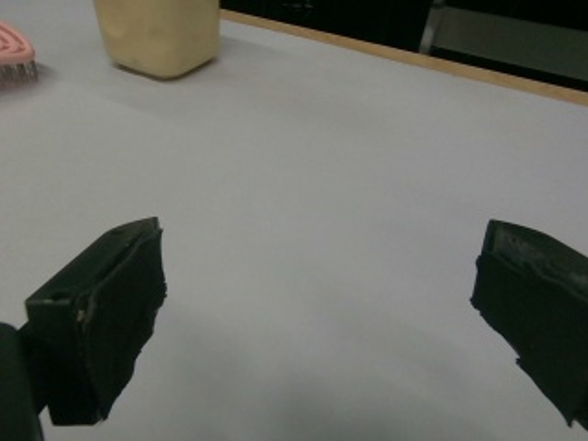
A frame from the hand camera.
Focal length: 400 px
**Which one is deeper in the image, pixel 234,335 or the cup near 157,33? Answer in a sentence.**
Between the cup near 157,33 and pixel 234,335, the object deeper in the scene is the cup near 157,33.

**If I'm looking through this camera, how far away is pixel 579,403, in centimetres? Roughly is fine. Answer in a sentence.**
In this image, the depth of pixel 579,403 is roughly 7 centimetres.

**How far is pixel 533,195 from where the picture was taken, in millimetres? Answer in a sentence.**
The camera sees pixel 533,195 at a depth of 253 millimetres.

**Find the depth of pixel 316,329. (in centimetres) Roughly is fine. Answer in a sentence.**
Pixel 316,329 appears at a camera distance of 17 centimetres.

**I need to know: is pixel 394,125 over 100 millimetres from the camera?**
Yep.

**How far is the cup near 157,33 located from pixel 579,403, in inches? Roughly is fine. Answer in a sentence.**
The vector from the cup near 157,33 to pixel 579,403 has a length of 13 inches.

